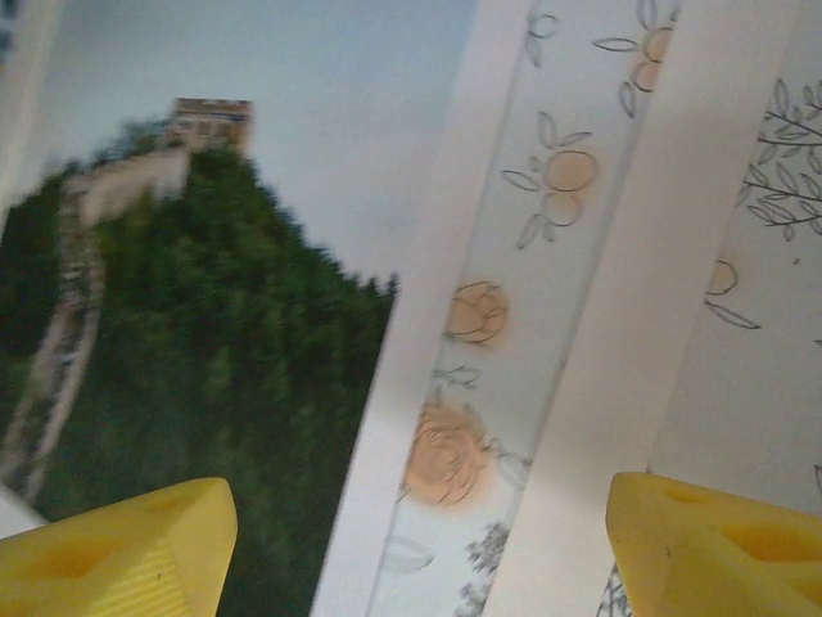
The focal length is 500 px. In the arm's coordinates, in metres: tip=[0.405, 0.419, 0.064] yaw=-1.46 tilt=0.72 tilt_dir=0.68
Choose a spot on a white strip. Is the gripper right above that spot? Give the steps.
White strip: pixel (723, 61)
Spot straight below the gripper: (487, 465)
Error right in the picture: about 0.062 m
Error up in the picture: about 0.096 m
Picture right, in the arm's axes = (cos(yaw), sin(yaw)) = (cos(-1.46), sin(-1.46)) = (0.111, -0.994)
Picture up, in the arm's axes = (-sin(yaw), cos(yaw)) = (0.994, 0.111)
Move = error right * picture right + error up * picture up = 0.062 * (0.111, -0.994) + 0.096 * (0.994, 0.111) = (0.102, -0.051) m
Goal = tip + move = (0.405, 0.419) + (0.102, -0.051) = (0.507, 0.368) m
Length of the move = sqrt(0.102^2 + (-0.051)^2) = 0.114 m
Lined up (within 0.02 m)? 0.114 >= 0.02, so no
